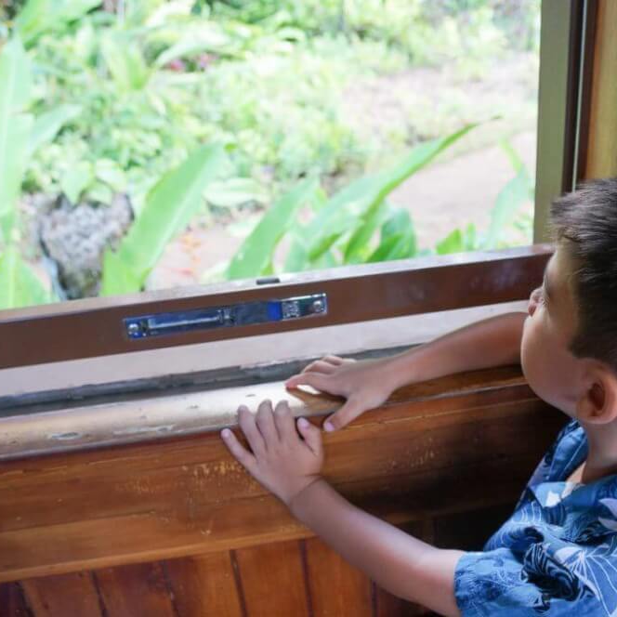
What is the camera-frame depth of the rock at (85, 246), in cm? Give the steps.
Opposite edges: (65, 196), (65, 298)
True span parallel to the image plane: about 29.0 cm
Span in pixels = 298 - 196 = 102 px
Focal length: about 730 px
Depth = focal length * true span / span in pixels = 730 * 29.0 / 102 = 207.5 cm
